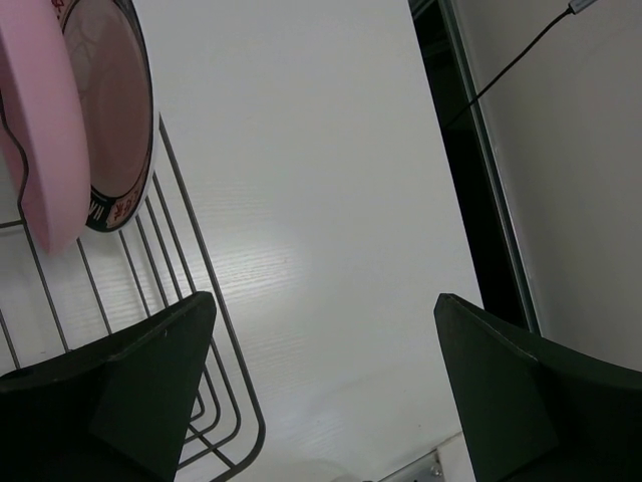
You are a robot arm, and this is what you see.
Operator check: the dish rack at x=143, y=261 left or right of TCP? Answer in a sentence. Pretty sure it's left.
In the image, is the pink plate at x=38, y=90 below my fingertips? No.
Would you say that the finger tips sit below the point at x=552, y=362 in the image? No.
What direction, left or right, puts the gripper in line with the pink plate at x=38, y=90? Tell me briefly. Looks like left.
